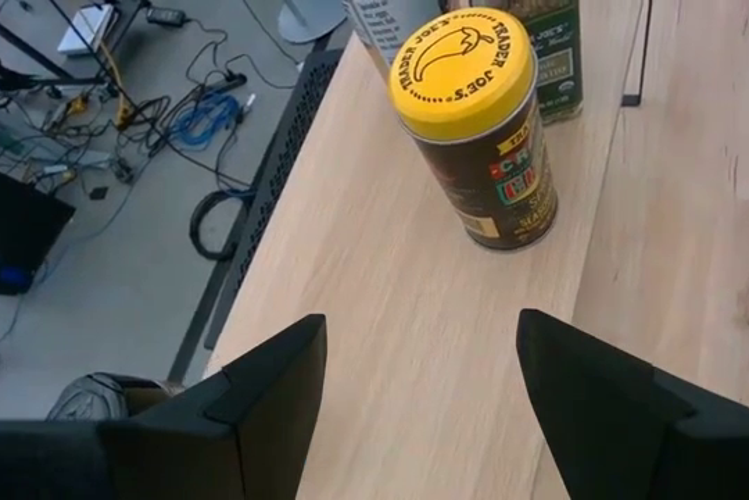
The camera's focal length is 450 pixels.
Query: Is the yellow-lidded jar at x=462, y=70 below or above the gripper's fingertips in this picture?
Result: above
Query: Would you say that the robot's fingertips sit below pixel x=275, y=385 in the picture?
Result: no
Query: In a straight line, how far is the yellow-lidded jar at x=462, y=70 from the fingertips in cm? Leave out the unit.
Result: 8.4
